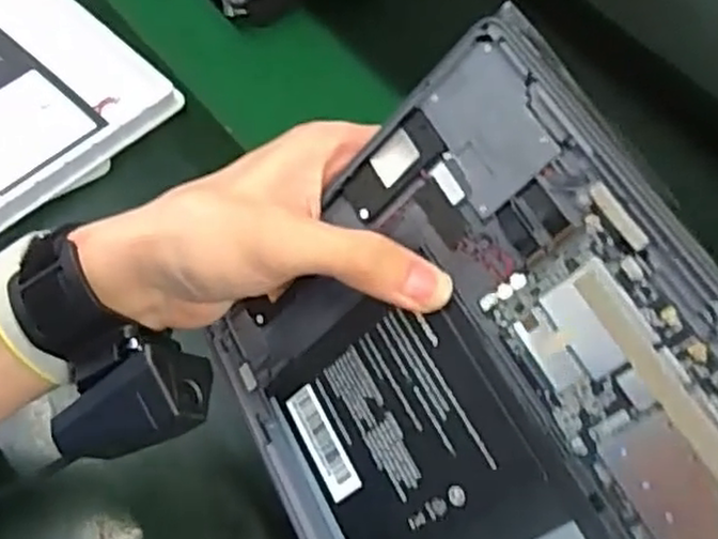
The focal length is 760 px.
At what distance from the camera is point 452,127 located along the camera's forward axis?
0.856 feet

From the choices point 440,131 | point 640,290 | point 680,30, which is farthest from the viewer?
point 680,30

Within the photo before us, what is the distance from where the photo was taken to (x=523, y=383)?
0.788ft

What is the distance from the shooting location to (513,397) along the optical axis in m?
0.242

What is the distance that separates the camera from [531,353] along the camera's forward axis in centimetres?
23.9

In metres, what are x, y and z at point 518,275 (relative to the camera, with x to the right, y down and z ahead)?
(0.047, 0.003, 0.243)

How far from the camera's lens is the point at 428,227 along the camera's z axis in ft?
0.869

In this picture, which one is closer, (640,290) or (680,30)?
(640,290)

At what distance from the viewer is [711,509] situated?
0.206 metres

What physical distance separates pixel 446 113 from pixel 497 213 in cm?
3.9

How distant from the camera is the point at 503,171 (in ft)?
0.815

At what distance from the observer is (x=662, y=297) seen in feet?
0.721

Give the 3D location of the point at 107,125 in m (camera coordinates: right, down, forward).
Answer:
(-0.175, -0.098, 0.518)

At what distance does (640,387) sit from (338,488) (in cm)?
11.2

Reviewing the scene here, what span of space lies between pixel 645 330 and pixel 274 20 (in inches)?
19.64

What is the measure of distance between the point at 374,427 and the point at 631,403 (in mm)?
86

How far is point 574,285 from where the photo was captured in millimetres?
233

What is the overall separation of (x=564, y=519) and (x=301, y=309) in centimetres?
12.1

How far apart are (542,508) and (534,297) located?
6.3 cm

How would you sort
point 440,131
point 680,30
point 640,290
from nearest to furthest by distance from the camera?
point 640,290, point 440,131, point 680,30

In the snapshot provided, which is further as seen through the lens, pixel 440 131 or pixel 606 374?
pixel 440 131

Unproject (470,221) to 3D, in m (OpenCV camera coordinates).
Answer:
(0.034, -0.014, 0.256)

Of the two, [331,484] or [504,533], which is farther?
[331,484]
